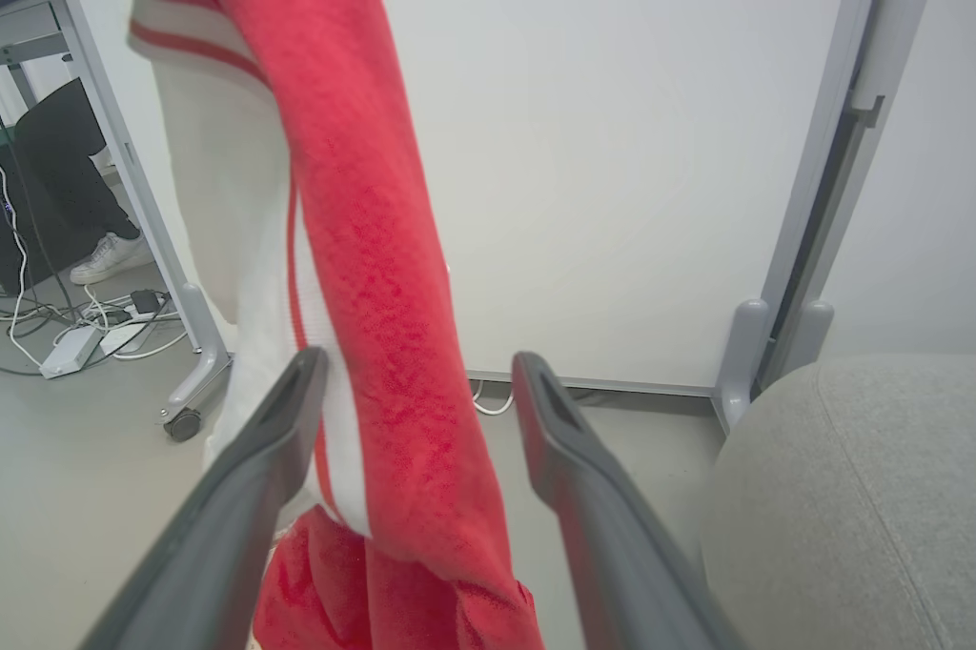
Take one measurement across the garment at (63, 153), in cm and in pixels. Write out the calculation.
Real size: about 40.4 cm
Opposite edges: (43, 99), (91, 226)
Size in pixels = sqrt((91 - 43)^2 + (226 - 99)^2) = 136 px
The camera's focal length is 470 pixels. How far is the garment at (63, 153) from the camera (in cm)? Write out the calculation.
Distance = focal length * real size / size in pixels = 470 * 40.4 / 136 = 139.6 cm
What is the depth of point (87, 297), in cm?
148.1
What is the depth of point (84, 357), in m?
1.162
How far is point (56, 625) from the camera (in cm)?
60.5
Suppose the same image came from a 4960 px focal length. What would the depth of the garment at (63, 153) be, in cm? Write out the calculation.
Distance = focal length * real size / size in pixels = 4960 * 40.4 / 136 = 1473.4 cm
